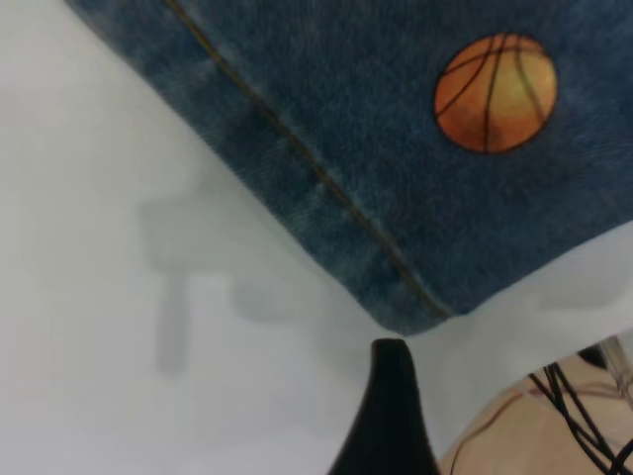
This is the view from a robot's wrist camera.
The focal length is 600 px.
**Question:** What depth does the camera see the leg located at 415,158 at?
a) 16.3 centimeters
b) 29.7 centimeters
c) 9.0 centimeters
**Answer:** a

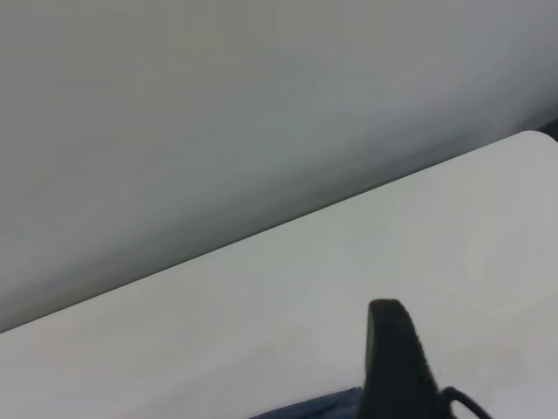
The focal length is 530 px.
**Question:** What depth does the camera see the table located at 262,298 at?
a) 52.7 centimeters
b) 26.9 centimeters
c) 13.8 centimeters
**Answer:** a

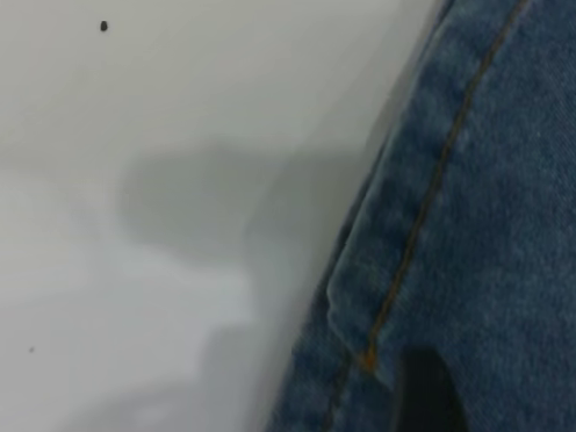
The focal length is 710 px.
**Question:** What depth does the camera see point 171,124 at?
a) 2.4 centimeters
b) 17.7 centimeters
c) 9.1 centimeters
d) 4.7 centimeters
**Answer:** b

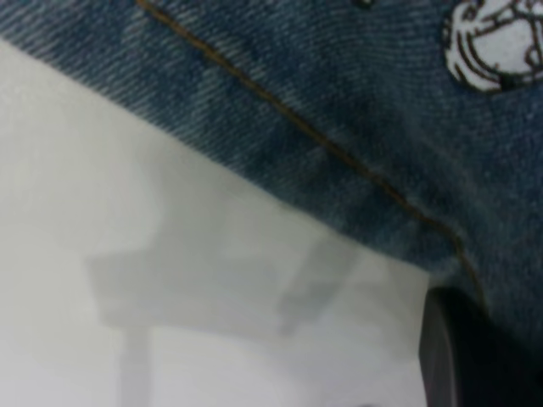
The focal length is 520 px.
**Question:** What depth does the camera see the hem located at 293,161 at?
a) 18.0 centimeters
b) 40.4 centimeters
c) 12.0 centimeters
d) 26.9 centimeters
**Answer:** c

